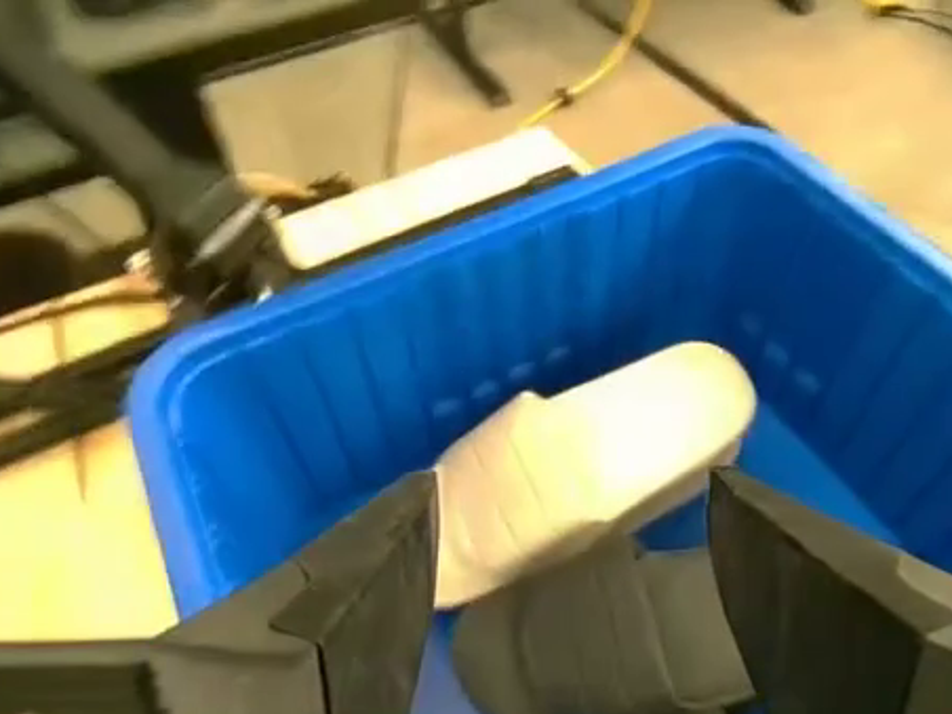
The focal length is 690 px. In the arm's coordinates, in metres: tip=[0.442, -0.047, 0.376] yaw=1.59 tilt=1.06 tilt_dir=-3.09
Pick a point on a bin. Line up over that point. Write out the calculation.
Bin: pixel (946, 428)
Where the gripper would land: below the picture
Offset right in the picture ≈ 0.234 m
Offset up in the picture ≈ 0.187 m
Picture right, in the arm's axes = (cos(yaw), sin(yaw)) = (cos(1.59), sin(1.59)) = (-0.019, 1.000)
Picture up, in the arm's axes = (-sin(yaw), cos(yaw)) = (-1.000, -0.019)
Move = offset right × picture right + offset up × picture up = 0.234 × (-0.019, 1.000) + 0.187 × (-1.000, -0.019) = (-0.191, 0.230) m
Target = tip + move = (0.442, -0.047) + (-0.191, 0.230) = (0.251, 0.183) m
Length of the move = √((-0.191)² + 0.230²) = 0.299 m
Lined up to begin with (within 0.02 m)? 0.299 ≥ 0.02, so no
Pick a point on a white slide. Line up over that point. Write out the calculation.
White slide: pixel (584, 460)
Where the gripper would land: below the picture
Offset right in the picture ≈ 0.014 m
Offset up in the picture ≈ 0.174 m
Picture right, in the arm's axes = (cos(yaw), sin(yaw)) = (cos(1.59), sin(1.59)) = (-0.019, 1.000)
Picture up, in the arm's axes = (-sin(yaw), cos(yaw)) = (-1.000, -0.019)
Move = offset right × picture right + offset up × picture up = 0.014 × (-0.019, 1.000) + 0.174 × (-1.000, -0.019) = (-0.174, 0.011) m
Target = tip + move = (0.442, -0.047) + (-0.174, 0.011) = (0.268, -0.036) m
Length of the move = √((-0.174)² + 0.011²) = 0.174 m
Lined up to begin with (within 0.02 m)? 0.174 ≥ 0.02, so no
